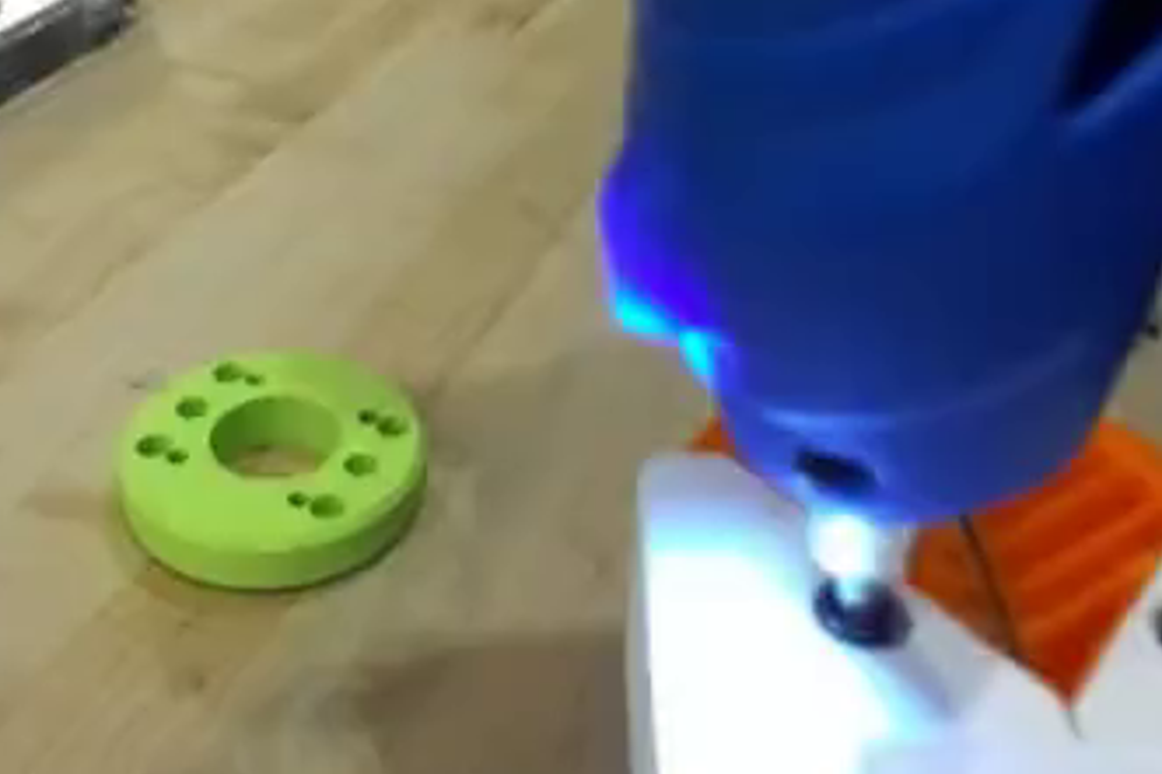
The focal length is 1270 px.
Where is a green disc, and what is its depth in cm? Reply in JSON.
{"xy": [271, 450], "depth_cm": 39.4}
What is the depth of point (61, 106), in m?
0.574
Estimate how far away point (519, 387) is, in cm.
43.8
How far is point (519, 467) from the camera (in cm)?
40.5
